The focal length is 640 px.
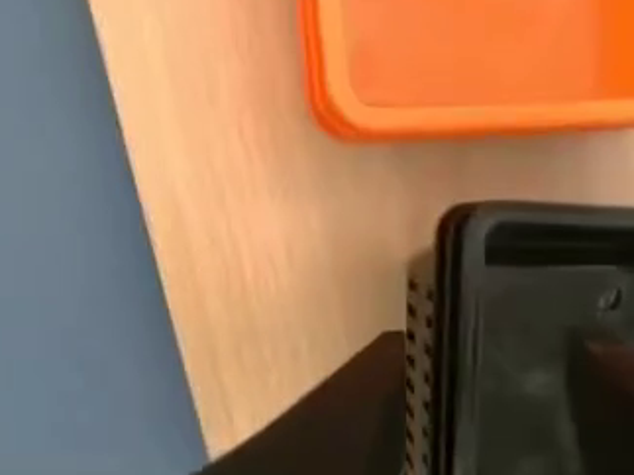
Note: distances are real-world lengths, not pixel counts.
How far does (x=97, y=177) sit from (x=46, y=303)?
0.043 m

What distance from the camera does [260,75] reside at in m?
0.183

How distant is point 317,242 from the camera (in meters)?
0.186

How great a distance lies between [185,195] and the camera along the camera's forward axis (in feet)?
0.588

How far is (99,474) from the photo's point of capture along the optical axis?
0.720 ft

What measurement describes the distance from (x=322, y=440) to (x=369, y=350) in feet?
0.096

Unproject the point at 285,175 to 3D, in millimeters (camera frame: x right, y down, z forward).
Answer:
(-8, -17, 184)

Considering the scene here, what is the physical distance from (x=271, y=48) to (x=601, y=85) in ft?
0.350

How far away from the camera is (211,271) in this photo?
0.591ft

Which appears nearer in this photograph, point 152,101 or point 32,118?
point 152,101

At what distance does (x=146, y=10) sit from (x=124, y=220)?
2.84 inches

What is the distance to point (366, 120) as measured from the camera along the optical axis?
0.387 ft

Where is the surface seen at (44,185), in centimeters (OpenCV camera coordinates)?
(-8.4, -1.6, 21.6)

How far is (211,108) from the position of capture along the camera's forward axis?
0.180 metres

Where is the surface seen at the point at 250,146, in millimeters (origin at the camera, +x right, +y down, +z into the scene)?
(-18, -25, 182)

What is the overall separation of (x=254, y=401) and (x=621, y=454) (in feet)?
0.398

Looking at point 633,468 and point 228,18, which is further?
point 228,18

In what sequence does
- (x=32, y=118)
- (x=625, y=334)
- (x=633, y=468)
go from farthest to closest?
(x=32, y=118) > (x=625, y=334) > (x=633, y=468)

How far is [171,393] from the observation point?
0.224m

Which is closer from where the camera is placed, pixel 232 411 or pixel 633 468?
pixel 633 468

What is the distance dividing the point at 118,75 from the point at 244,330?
75 millimetres

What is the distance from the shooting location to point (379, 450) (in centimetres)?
7.5

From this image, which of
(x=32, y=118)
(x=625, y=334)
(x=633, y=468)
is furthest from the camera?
(x=32, y=118)
